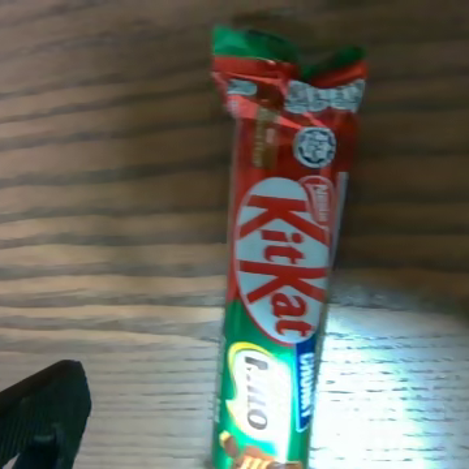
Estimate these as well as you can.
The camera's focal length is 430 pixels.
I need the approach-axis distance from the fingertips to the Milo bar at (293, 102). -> 3.0cm
